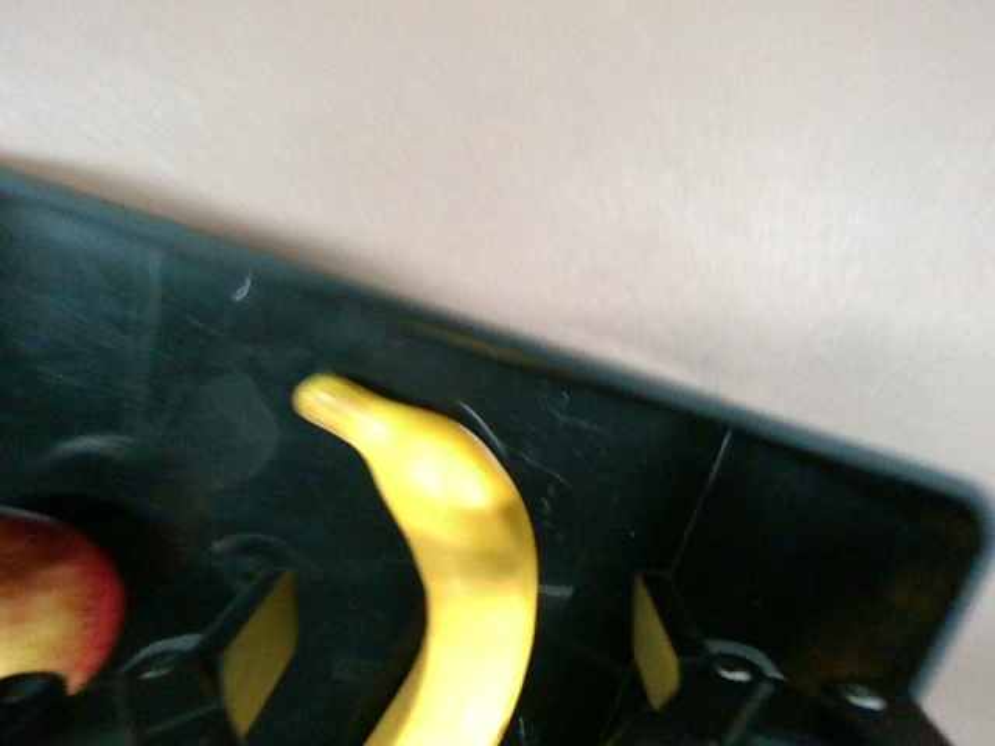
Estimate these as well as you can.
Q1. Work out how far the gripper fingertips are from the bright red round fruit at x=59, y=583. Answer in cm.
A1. 11.8 cm.

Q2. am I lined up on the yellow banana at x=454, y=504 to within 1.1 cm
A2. No.

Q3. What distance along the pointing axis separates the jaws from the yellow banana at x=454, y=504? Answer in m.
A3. 0.018 m.

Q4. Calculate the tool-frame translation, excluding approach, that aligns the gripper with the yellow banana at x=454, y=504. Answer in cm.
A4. 0.4 cm left, then 2.3 cm up.

